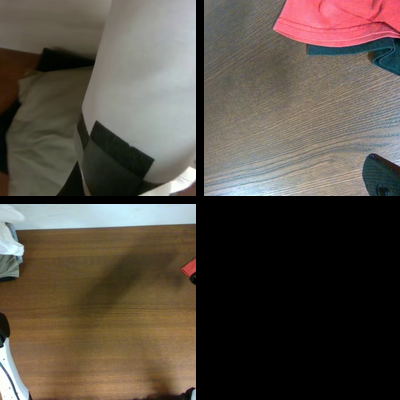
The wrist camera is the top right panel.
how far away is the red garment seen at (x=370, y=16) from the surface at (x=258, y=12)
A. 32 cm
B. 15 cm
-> B
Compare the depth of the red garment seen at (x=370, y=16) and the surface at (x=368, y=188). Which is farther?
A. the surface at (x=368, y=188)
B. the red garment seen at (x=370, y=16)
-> B
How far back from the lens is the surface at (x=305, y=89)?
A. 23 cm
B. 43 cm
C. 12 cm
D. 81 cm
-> A
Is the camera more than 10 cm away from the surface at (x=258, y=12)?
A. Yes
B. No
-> A
